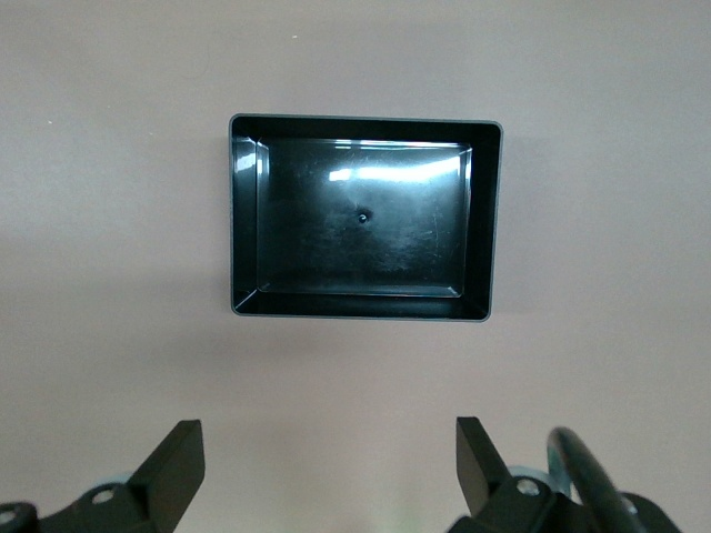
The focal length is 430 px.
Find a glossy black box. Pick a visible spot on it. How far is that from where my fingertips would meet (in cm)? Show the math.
Where the fingertips would meet: pixel (330, 424), depth: about 16.4 cm
Glossy black box: pixel (363, 217), depth: about 61.7 cm
Ahead = object depth - fingertip depth = 61.7 - 16.4 = 45.3 cm
Right of the fingertips: about 1.9 cm
Down from the fingertips: about -13.3 cm
Total distance = sqrt(ahead^2 + right^2 + down^2) = sqrt(45.3^2 + 1.9^2 + (-13.3)^2) = 47.3 cm
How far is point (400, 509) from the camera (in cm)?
68.1
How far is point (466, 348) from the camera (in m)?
0.643
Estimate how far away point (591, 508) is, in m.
0.099
